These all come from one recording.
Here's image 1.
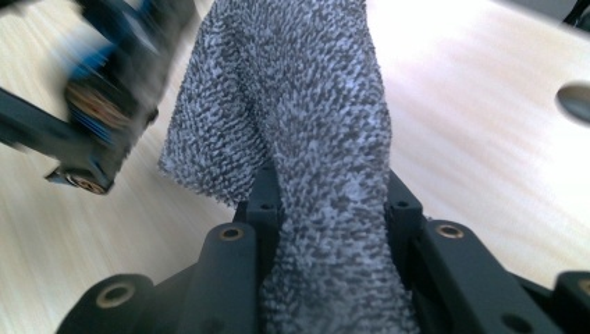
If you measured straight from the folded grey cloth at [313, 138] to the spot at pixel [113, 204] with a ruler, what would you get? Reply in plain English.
The distance separating the folded grey cloth at [313, 138] and the spot at pixel [113, 204] is roughly 22.0 cm.
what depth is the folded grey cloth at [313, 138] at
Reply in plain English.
Judging by eye, the folded grey cloth at [313, 138] is 7.4 cm from the camera.
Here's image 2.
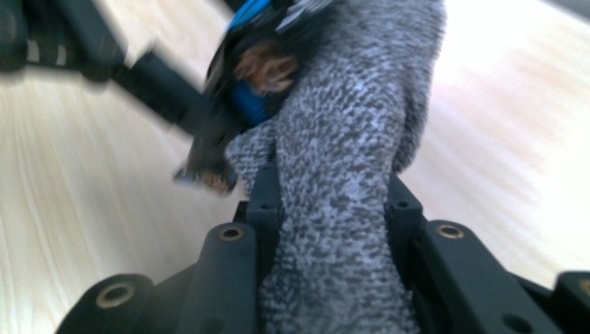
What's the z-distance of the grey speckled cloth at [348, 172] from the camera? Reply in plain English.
The z-distance from the camera to the grey speckled cloth at [348, 172] is 7.6 cm.
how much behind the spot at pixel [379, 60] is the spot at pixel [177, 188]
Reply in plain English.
The spot at pixel [177, 188] sits deeper in the scene than the spot at pixel [379, 60], by 14.4 cm.
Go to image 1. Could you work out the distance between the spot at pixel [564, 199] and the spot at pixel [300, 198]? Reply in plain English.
Straight-line distance, the spot at pixel [564, 199] to the spot at pixel [300, 198]: 23.7 cm.
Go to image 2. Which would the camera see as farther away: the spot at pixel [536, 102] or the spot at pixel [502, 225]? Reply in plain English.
Of the spot at pixel [536, 102] and the spot at pixel [502, 225], the one sitting further away is the spot at pixel [536, 102].
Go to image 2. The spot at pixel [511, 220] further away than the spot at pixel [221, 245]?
yep
